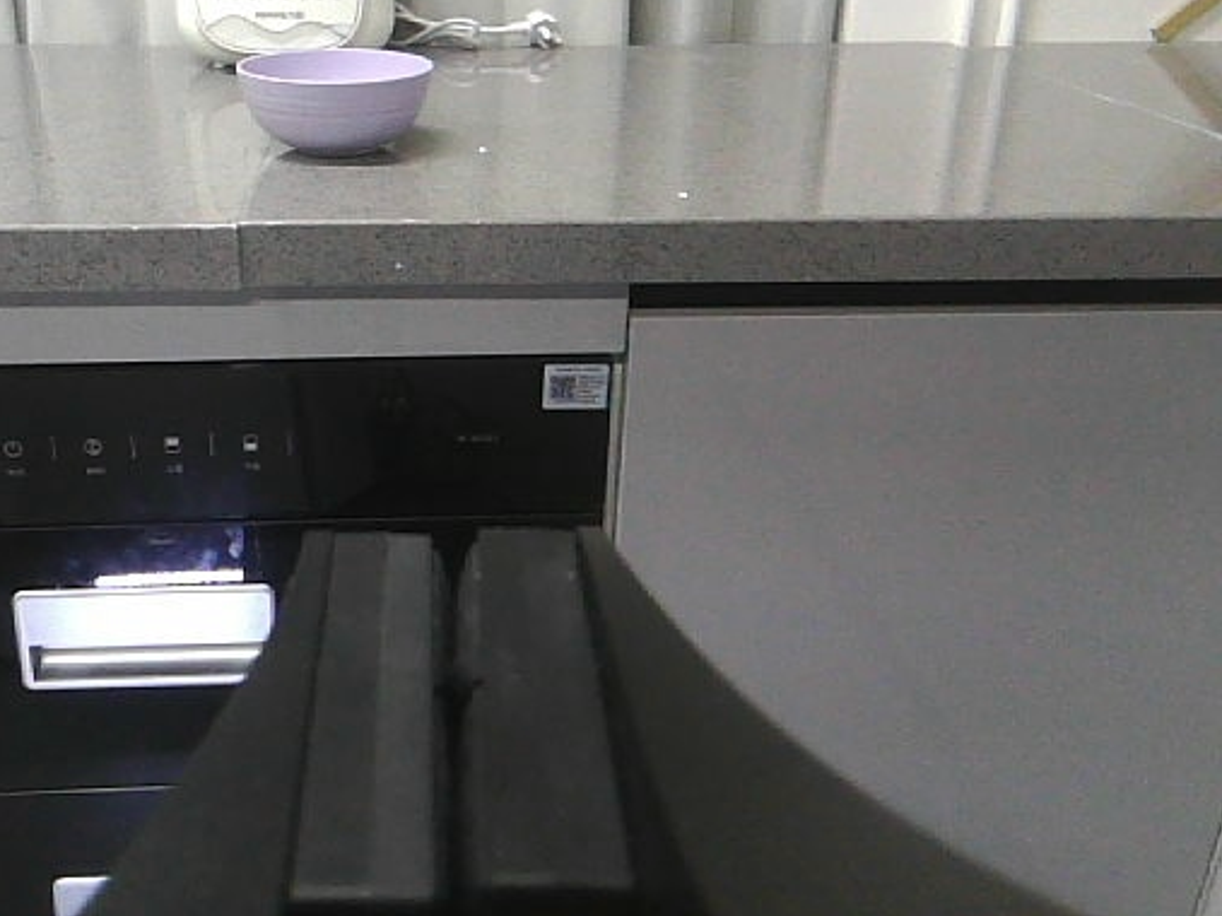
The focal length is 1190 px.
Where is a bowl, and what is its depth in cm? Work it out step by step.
Pixel: (348, 100)
Opposite edges: (247, 102), (423, 102)
Span in the image = 423 - 247 = 176 px
Actual span ≈ 11.6 cm
Depth = focal length * actual span / span in the image = 1190 * 11.6 / 176 = 78.4 cm
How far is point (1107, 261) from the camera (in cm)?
71.7
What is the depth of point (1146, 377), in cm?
74.8
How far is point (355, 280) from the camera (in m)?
0.69
